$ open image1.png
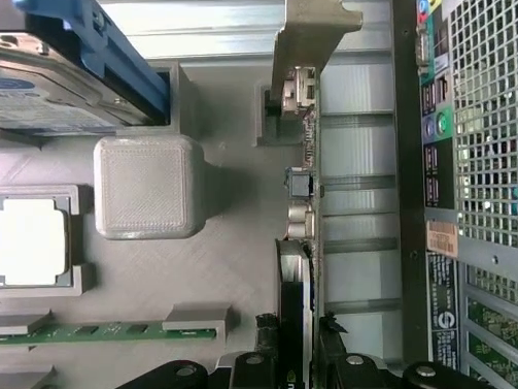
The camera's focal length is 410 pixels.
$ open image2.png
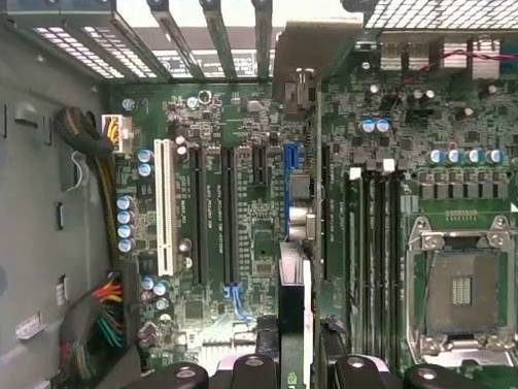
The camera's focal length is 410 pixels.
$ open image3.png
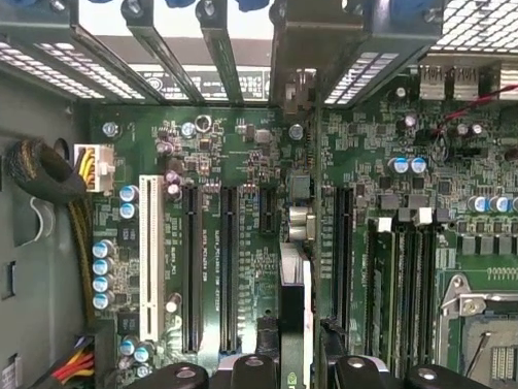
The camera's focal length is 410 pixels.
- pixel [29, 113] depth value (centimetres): 17.8
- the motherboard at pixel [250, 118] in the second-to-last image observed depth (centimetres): 27.0
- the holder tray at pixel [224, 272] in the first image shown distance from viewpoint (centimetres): 25.4
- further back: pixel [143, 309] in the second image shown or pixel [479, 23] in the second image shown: pixel [143, 309] in the second image shown
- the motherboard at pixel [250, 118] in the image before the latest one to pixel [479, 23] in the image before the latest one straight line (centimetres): 14.5
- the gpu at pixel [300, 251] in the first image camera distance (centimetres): 14.5
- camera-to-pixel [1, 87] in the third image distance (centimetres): 15.9
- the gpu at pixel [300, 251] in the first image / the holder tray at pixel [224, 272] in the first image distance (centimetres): 11.9
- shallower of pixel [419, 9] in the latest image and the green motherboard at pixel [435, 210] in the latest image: pixel [419, 9] in the latest image
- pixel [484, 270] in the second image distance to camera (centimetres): 26.7
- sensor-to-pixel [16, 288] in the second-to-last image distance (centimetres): 17.5
